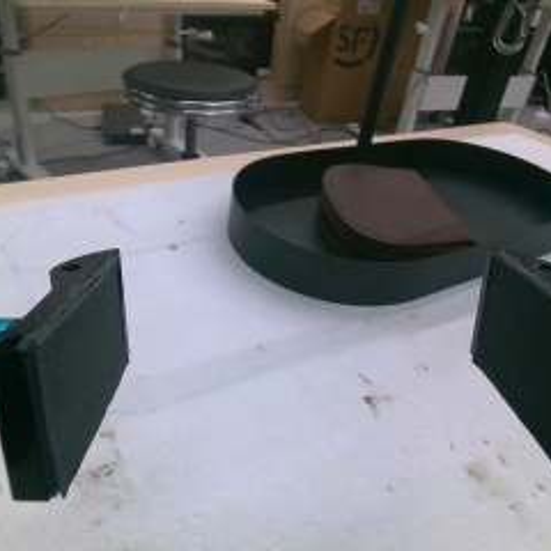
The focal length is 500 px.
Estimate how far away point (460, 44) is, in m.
2.710
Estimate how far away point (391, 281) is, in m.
0.279
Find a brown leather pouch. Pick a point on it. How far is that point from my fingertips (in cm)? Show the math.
Where the fingertips would meet: pixel (300, 308), depth ≈ 11.4 cm
Brown leather pouch: pixel (391, 221), depth ≈ 31.7 cm
Ahead = object depth − fingertip depth = 31.7 − 11.4 = 20.3 cm
Right of the fingertips ≈ 7.5 cm
Down from the fingertips ≈ -4.2 cm
Straight-line distance = √(ahead² + right² + down²) = √(20.3² + 7.5² + (-4.2)²) = 22.0 cm
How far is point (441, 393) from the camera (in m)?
0.237
